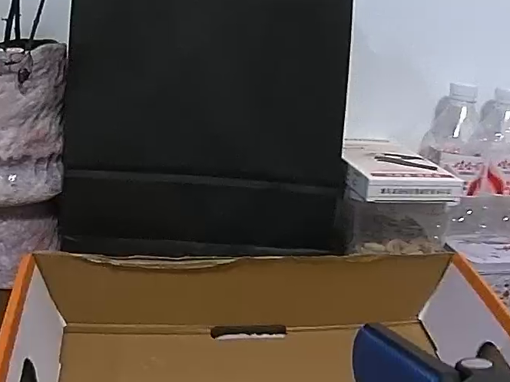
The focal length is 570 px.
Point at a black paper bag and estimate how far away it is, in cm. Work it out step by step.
Pixel: (208, 69)
Edges: (65, 100), (343, 113)
Span in pixels = sqrt((343 - 65)**2 + (113 - 100)**2) = 278 px
Actual span ~ 24.9 cm
Distance from the camera = focal length * actual span / span in pixels = 570 * 24.9 / 278 = 51.1 cm
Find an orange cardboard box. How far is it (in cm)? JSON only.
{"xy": [140, 370], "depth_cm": 38.7}
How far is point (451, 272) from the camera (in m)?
0.407
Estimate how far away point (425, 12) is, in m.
0.569
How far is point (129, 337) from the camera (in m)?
0.416
